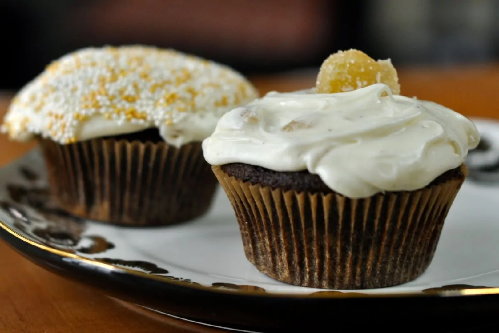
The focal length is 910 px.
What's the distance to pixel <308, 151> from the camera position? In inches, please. 9.3 inches
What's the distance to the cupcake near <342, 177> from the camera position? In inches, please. 9.1 inches
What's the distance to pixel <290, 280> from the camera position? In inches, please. 10.1 inches
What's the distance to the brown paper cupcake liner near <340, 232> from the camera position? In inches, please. 9.7 inches
